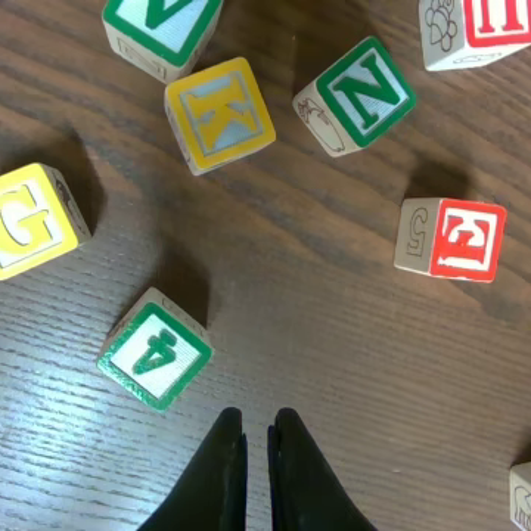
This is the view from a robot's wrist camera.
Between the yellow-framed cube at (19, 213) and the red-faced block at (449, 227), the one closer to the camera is the yellow-framed cube.
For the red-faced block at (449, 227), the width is 4.0 centimetres.
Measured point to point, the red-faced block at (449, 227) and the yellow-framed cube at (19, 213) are 15.2 centimetres apart.
